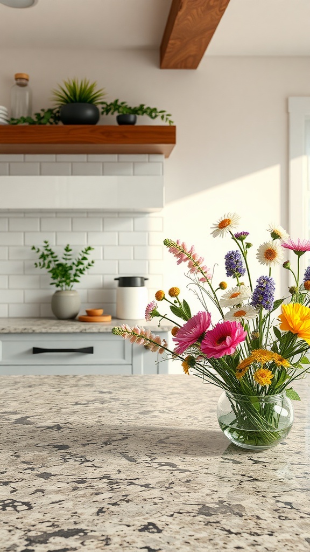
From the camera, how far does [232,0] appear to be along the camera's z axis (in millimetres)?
2807

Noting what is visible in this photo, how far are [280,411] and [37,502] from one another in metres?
0.45

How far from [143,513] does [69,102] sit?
3.02 m

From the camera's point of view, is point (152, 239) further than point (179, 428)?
Yes

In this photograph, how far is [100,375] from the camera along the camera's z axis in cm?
162

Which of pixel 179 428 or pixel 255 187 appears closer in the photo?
pixel 179 428

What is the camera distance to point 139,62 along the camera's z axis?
11.6ft

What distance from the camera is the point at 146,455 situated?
91 cm

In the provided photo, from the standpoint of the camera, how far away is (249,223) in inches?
142

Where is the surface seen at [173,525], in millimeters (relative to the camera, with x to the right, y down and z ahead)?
(25, 344, 659)

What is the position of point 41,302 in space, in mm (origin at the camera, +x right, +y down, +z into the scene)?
(-826, 190, 3469)

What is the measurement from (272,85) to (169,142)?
1.13 m

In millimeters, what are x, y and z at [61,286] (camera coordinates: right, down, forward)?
(-649, 73, 3320)

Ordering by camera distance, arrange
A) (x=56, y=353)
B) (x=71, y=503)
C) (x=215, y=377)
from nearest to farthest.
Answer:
(x=71, y=503) < (x=215, y=377) < (x=56, y=353)

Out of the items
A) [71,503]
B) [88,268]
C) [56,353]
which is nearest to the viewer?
[71,503]

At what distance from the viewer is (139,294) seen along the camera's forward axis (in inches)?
125

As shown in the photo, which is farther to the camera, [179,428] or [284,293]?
[284,293]

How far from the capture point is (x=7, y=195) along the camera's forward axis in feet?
10.3

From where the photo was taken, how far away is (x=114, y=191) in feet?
10.3

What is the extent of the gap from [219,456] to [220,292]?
3024 millimetres

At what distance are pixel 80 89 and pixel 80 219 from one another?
2.89ft

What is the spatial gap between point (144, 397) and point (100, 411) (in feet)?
0.57

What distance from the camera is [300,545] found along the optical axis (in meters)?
0.61
